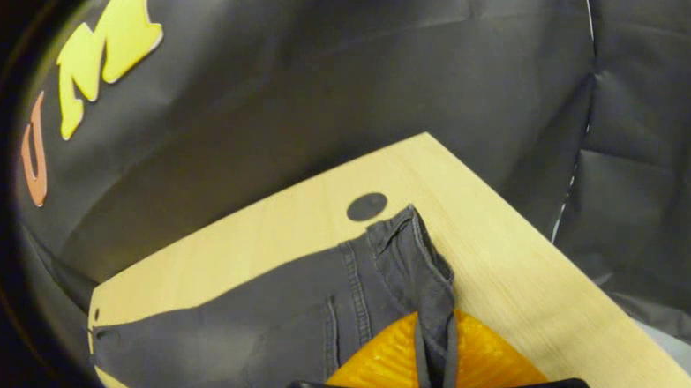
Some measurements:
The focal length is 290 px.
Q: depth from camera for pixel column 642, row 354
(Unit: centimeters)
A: 7.5 cm
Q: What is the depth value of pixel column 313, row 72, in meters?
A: 0.402 m
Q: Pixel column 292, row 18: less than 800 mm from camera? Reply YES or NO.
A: YES
